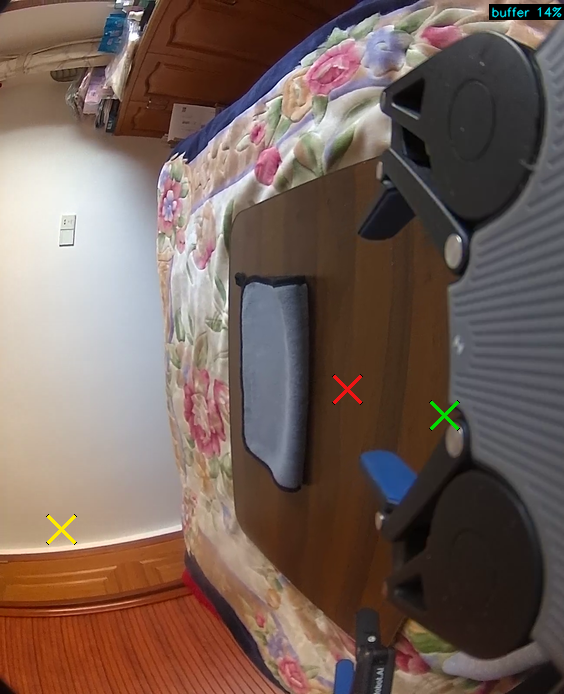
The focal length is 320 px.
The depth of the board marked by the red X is 13.5 inches.
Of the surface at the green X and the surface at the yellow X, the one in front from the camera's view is the surface at the green X.
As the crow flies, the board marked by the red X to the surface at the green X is 4.7 inches.
